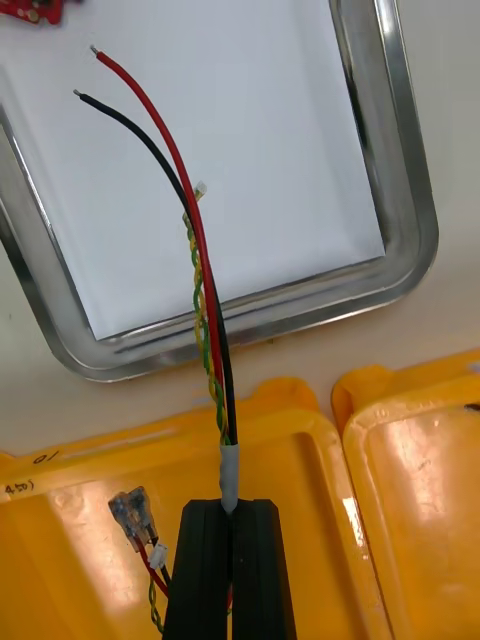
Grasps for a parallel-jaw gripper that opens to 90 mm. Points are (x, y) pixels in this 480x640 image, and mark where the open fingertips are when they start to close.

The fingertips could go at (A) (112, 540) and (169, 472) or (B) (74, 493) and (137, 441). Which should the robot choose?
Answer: A

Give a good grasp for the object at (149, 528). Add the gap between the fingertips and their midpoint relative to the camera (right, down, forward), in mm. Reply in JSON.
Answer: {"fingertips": [[108, 533], [174, 485]], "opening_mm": 56, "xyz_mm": [-54, 112, 231]}

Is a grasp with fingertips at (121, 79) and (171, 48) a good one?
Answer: No

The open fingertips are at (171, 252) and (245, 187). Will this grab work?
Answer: Yes

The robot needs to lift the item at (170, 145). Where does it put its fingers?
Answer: [[158, 242], [225, 160]]

